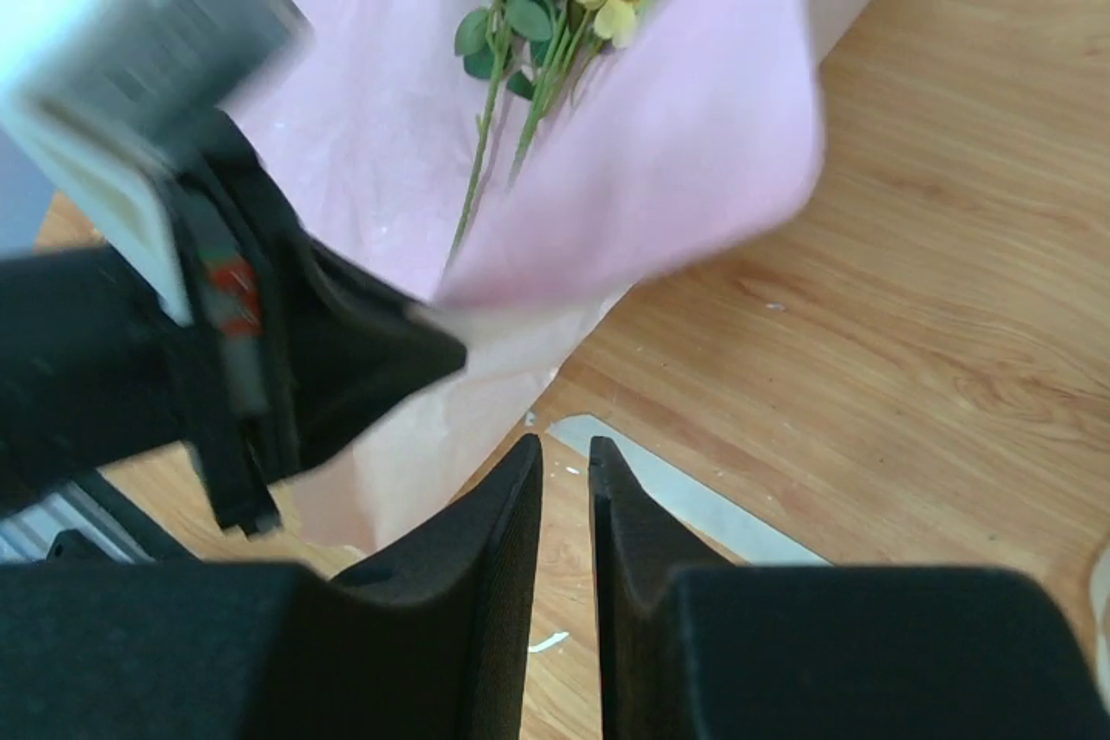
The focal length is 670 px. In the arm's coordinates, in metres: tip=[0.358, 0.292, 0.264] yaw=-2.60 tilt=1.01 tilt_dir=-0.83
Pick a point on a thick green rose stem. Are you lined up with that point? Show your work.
Thick green rose stem: pixel (497, 30)
Where the gripper would land if lowered straight down: (714, 447)
Offset right in the picture: about -0.122 m
Offset up in the picture: about 0.254 m
Picture right, in the arm's axes = (cos(yaw), sin(yaw)) = (cos(-2.60), sin(-2.60)) = (-0.857, -0.516)
Picture up, in the arm's axes = (-sin(yaw), cos(yaw)) = (0.516, -0.857)
Move = offset right * picture right + offset up * picture up = -0.122 * (-0.857, -0.516) + 0.254 * (0.516, -0.857) = (0.236, -0.155) m
New position = tip + move = (0.358, 0.292) + (0.236, -0.155) = (0.594, 0.137) m
Length of the move = sqrt(0.236^2 + (-0.155)^2) = 0.282 m
Lined up (within 0.02 m)? 0.282 >= 0.02, so no
